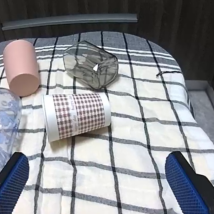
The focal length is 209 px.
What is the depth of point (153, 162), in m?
0.27
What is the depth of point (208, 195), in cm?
7.2
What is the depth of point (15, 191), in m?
0.09
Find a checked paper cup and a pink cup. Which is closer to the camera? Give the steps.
Checked paper cup: pixel (75, 117), depth: about 27.7 cm
Pink cup: pixel (21, 67), depth: about 36.1 cm
Comparison: 27.7 < 36.1
Answer: checked paper cup
